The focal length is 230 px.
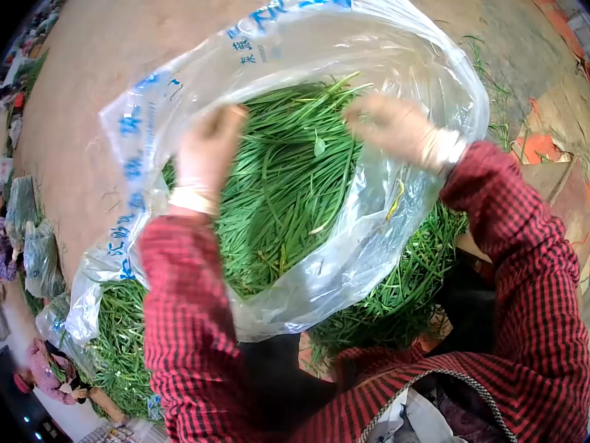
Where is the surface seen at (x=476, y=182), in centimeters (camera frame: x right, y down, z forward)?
(19.6, -4.4, 18.4)

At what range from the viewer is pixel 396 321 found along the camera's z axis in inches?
19.11

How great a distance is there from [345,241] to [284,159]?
188 mm

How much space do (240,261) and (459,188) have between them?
15.43 inches

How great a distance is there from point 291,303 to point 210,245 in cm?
23.3

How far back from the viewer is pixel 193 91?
315 mm

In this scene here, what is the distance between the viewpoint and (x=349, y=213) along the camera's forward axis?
15.04 inches

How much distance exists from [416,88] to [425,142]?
0.150 metres

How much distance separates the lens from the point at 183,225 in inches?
7.57

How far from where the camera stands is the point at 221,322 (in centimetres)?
21.7

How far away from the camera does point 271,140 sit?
40.2cm

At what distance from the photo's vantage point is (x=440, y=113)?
0.249 metres

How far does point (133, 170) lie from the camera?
0.192m

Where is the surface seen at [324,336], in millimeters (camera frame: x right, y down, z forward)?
(86, 356, 631)

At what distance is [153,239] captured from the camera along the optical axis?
190 mm

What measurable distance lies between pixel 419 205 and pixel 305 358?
602mm

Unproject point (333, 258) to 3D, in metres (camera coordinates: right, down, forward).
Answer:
(0.064, 0.062, 0.369)

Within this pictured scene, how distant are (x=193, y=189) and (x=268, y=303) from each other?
0.276 meters

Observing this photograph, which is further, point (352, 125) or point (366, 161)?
point (366, 161)
